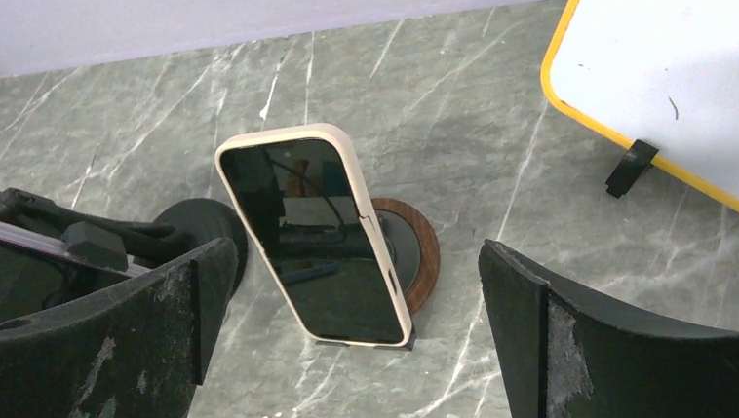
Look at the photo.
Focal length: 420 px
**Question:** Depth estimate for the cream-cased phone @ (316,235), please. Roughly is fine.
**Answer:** 23 cm

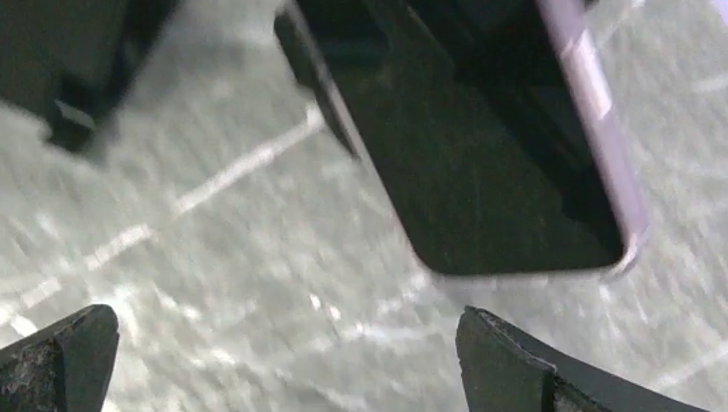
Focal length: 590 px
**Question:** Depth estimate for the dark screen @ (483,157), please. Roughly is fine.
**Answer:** 17 cm

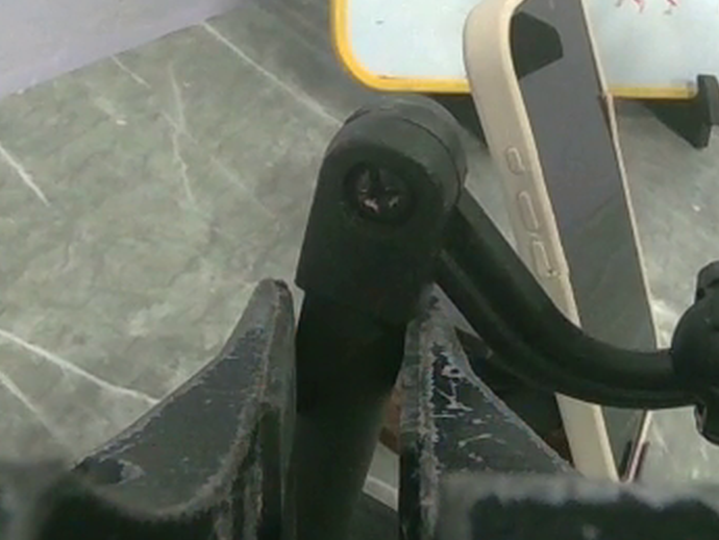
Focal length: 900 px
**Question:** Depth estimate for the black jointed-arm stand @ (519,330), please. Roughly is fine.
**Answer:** 13 cm

